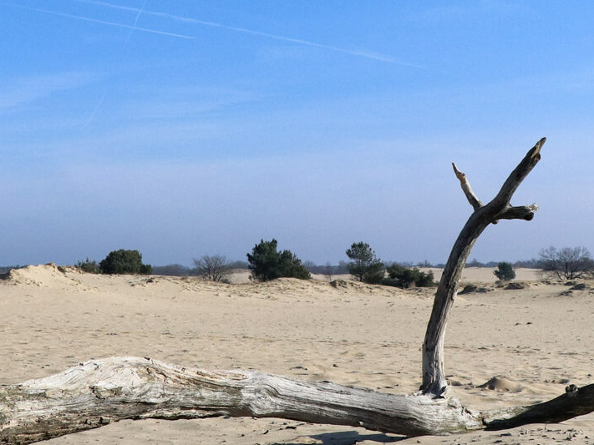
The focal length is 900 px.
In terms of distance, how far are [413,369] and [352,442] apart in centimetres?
495

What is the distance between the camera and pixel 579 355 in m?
13.3

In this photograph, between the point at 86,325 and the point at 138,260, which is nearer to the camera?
the point at 86,325

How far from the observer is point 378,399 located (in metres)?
6.06

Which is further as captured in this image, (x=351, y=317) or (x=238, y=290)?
(x=238, y=290)

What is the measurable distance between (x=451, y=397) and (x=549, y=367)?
5.39m

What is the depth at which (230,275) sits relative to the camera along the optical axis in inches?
1640

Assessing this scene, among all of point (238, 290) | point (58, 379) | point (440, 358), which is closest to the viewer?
point (58, 379)

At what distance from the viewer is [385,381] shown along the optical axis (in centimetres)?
997

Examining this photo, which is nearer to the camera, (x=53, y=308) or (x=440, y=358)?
(x=440, y=358)

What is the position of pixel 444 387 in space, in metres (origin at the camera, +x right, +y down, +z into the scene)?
(1.03, 1.17, 6.49)

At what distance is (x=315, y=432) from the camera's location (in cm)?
682

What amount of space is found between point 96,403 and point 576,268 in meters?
40.5

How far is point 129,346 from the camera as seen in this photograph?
14042 millimetres

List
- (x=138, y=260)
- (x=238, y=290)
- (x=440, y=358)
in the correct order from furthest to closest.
(x=138, y=260), (x=238, y=290), (x=440, y=358)

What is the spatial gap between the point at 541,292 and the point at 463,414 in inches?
976

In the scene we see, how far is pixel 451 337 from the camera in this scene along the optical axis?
16659 millimetres

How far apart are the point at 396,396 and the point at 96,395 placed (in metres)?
2.18

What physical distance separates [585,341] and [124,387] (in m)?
12.4

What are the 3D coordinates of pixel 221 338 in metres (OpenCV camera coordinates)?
(-1.33, 2.02, 15.53)

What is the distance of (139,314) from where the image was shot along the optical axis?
70.7 feet

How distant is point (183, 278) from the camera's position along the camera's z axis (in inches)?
1251

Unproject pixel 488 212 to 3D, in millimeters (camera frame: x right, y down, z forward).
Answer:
(1295, -68, 6315)
